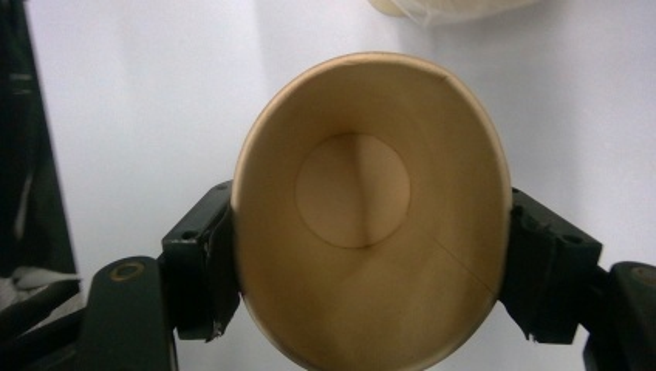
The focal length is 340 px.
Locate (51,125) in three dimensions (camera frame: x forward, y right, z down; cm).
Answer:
(24.0, -19.8, -4.3)

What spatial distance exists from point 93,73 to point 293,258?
220 mm

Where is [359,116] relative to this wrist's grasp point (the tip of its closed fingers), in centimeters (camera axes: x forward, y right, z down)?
(0.5, 0.2, -3.0)

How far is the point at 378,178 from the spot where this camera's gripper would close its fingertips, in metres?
0.043

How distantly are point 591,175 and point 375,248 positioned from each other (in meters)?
0.167

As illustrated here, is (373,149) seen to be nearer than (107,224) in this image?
Yes

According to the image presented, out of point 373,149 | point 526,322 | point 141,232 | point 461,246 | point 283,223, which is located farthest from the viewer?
point 141,232

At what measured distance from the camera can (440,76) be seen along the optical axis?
0.244ft

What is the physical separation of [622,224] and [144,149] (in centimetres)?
32.7

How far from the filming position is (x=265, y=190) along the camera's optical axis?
9.6cm

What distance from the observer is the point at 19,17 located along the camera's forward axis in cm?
26.1

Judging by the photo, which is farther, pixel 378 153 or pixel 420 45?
pixel 420 45

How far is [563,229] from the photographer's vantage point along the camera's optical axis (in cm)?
7.0

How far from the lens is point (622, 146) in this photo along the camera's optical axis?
0.213 metres

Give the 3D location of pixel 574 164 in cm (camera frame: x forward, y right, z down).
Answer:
(21.6, 16.0, -1.3)

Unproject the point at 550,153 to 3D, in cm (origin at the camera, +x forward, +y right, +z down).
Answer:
(21.7, 14.4, -2.0)

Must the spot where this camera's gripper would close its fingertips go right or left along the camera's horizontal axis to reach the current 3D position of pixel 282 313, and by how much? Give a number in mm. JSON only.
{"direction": "left", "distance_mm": 20}

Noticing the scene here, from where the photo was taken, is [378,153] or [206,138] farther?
[206,138]

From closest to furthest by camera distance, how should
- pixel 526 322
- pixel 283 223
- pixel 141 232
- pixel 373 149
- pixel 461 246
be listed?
pixel 526 322, pixel 461 246, pixel 283 223, pixel 373 149, pixel 141 232

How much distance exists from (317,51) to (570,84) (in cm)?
16.2

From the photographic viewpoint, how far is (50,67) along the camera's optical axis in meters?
0.236

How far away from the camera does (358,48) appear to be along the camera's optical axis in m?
0.220

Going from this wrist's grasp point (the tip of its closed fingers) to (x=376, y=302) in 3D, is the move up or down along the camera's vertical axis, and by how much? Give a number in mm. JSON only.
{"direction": "down", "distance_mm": 31}

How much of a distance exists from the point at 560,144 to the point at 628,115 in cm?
4.4

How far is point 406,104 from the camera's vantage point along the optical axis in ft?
0.306

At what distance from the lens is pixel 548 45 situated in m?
0.210

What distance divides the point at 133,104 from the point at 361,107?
197 millimetres
